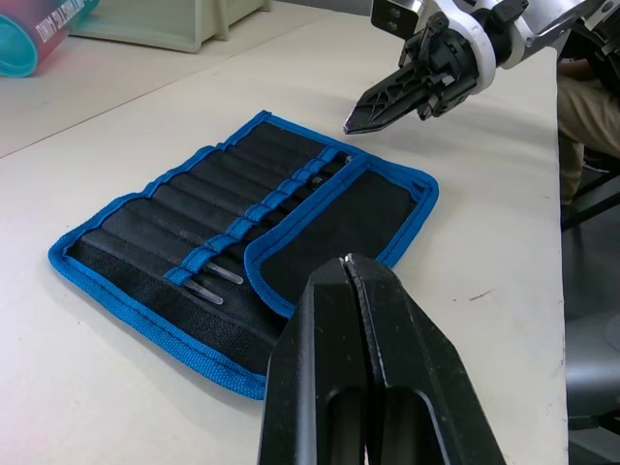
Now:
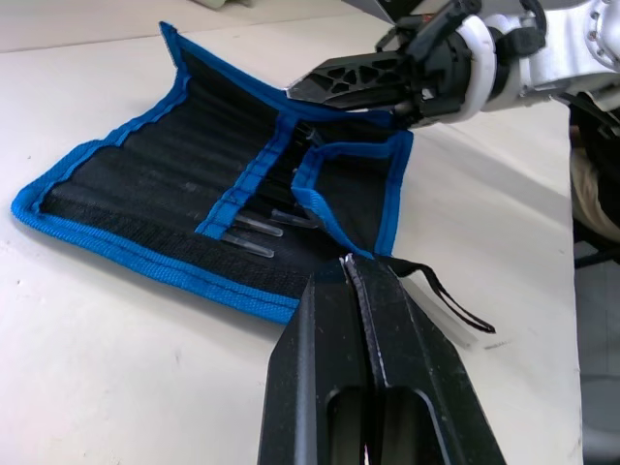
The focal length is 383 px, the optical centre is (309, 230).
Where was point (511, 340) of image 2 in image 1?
[495, 288]
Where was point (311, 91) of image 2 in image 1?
moved
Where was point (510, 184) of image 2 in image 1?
[491, 146]
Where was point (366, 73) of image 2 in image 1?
moved
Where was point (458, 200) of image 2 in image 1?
[438, 173]
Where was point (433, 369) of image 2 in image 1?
on the gripper
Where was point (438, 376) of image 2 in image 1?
on the gripper
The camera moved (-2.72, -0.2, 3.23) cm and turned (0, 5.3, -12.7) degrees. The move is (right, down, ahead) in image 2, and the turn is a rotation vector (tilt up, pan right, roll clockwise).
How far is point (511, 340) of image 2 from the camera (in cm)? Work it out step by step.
Same point in image 1: (495, 288)
Lens distortion: small
Without the rotation = (495, 288) rotated by (0, -5.3, 12.7) degrees = (437, 320)
Parallax in x = 437 - 511 = -74 px
Pixels from centre = 437 - 309 = 128 px
Depth = (focal length * move right - pixels from centre * move ahead) / parallax = (383 * (-2.72) - 128 * 3.23) / (-74) = (-1041.76 - 413.44) / (-74) = -1455.2 / (-74) = 19.7 cm
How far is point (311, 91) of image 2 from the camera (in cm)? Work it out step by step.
Same point in image 1: it moved, so can't triangulate
Depth by eye ~ 22.6 cm
